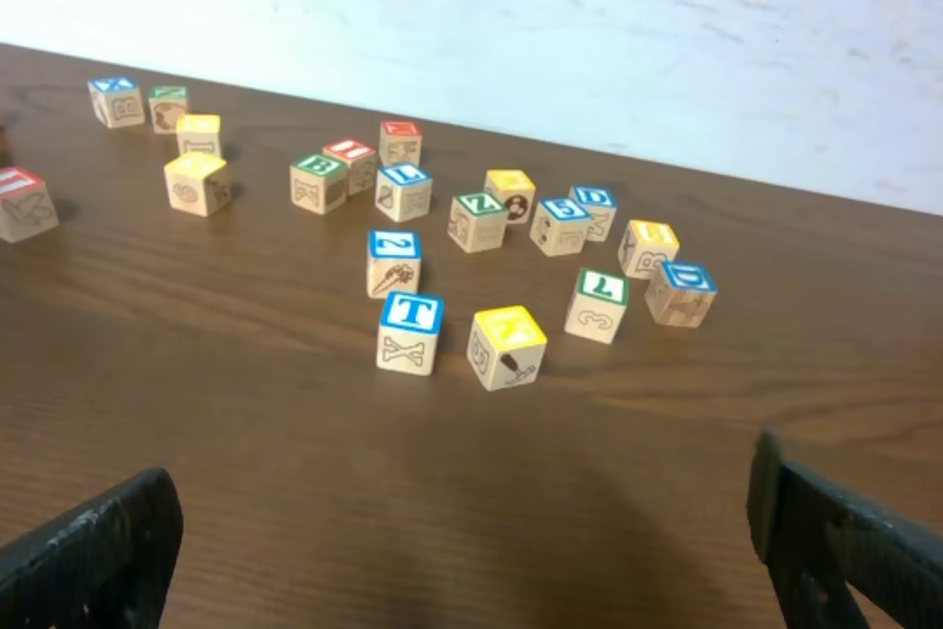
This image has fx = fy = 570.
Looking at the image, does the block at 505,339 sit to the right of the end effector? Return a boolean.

true

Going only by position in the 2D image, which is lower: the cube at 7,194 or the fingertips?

the fingertips

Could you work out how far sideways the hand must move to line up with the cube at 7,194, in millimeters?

left: 260mm

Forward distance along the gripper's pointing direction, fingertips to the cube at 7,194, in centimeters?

around 25cm

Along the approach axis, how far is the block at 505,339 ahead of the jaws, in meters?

around 0.18m

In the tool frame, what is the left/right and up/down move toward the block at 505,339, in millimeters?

right: 22mm, down: 60mm

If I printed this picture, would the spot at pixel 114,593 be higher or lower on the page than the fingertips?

lower

